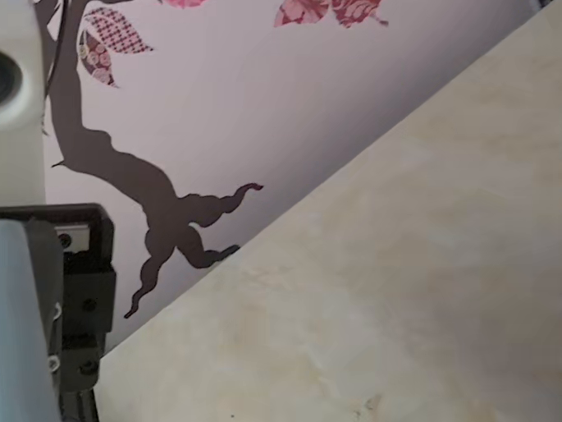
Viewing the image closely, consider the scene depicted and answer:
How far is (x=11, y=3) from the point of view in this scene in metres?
0.137

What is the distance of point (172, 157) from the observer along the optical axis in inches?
28.87

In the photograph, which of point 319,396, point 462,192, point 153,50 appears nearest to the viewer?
point 319,396

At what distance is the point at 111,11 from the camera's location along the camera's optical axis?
25.42 inches

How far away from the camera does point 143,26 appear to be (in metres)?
0.668

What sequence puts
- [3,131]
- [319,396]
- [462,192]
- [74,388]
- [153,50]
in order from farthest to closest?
[153,50] > [462,192] > [319,396] > [74,388] > [3,131]

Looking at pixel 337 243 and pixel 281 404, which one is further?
pixel 337 243

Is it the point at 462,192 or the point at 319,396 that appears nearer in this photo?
the point at 319,396

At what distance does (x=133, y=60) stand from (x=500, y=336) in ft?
1.496

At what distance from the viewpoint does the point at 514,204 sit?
0.579 m

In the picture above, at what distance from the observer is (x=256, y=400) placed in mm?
533

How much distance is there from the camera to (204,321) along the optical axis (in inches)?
25.79

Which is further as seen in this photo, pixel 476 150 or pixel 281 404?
pixel 476 150

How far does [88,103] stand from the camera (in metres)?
0.664

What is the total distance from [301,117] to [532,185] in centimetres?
28.6

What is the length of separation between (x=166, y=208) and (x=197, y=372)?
236 millimetres

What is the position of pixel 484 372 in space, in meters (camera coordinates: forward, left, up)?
(0.468, -0.131, -0.108)

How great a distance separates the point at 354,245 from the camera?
63.3 cm

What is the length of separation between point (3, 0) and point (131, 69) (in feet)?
1.846

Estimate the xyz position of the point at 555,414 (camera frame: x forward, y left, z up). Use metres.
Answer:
(0.428, -0.156, -0.119)

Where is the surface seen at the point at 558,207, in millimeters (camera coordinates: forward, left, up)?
(555, -201, 1)

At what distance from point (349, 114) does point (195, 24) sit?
238 millimetres

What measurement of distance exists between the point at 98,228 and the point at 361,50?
0.640 m
